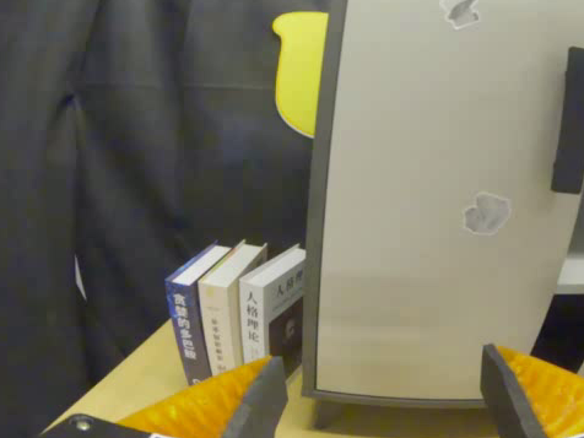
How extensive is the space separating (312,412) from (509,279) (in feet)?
1.361

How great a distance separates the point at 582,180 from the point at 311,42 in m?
0.693

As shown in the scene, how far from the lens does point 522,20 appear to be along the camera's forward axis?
0.908ft

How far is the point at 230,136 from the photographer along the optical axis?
0.910 metres

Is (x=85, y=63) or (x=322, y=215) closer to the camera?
(x=322, y=215)

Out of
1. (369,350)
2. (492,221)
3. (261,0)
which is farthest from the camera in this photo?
(261,0)

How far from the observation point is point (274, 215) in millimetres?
953

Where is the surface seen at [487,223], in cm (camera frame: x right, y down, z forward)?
(19.2, 1.0, 35.4)

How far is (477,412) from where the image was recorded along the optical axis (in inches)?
21.29

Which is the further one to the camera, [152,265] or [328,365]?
[152,265]

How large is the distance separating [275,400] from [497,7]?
1.276ft

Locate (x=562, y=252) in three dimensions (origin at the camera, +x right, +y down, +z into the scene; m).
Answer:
(0.280, 0.050, 0.343)

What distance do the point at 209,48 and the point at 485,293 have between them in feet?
2.762

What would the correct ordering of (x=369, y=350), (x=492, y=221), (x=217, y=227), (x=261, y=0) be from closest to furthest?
(x=492, y=221) < (x=369, y=350) < (x=261, y=0) < (x=217, y=227)

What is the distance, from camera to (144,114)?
896mm

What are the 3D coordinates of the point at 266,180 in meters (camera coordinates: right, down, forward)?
(-0.061, -0.100, 0.927)

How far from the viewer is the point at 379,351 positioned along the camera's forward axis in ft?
1.435

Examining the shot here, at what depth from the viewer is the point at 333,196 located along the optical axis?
382 mm

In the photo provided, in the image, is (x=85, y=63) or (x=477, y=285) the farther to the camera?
(x=85, y=63)

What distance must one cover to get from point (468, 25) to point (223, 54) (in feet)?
2.276

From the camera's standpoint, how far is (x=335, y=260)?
0.405 m

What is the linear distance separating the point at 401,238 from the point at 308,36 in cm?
63.8

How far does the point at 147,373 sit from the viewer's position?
0.644m
